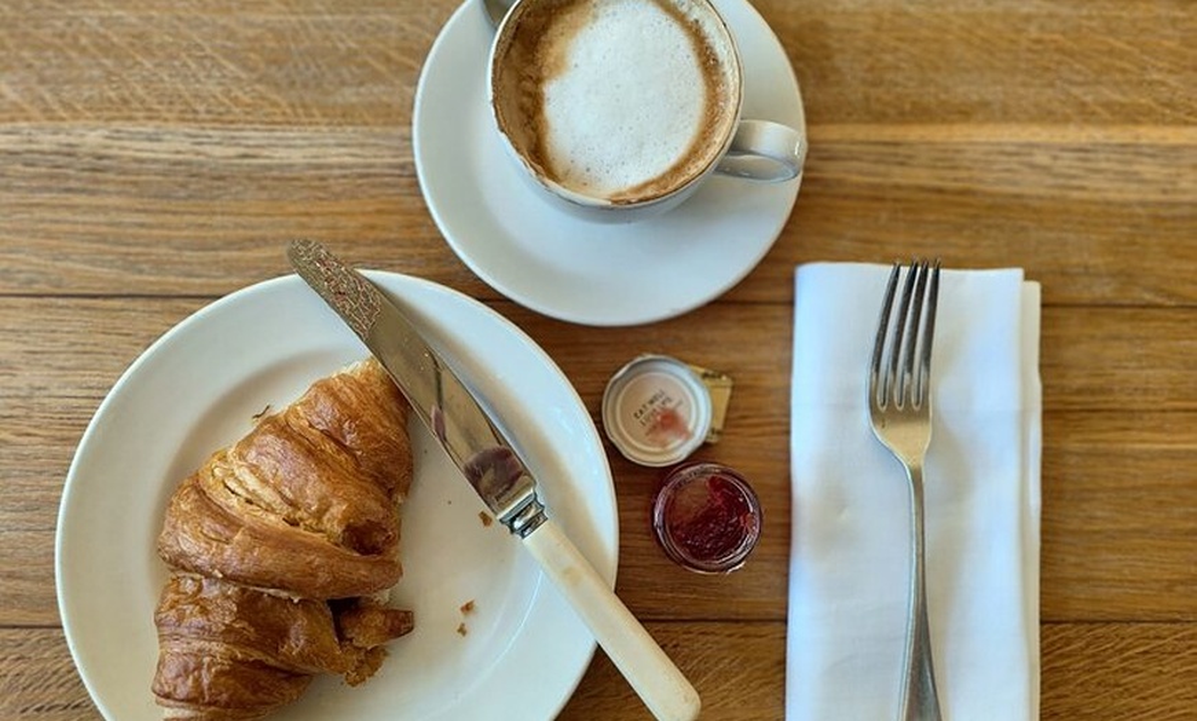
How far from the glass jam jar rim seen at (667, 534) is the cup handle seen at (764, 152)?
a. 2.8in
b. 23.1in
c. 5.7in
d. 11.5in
c.
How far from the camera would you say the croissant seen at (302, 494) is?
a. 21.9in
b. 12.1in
a.
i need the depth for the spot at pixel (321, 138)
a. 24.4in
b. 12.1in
a.
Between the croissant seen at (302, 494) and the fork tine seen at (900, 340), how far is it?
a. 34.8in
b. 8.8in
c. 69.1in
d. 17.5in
b.
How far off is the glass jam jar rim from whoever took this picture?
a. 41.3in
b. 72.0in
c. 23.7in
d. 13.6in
c.
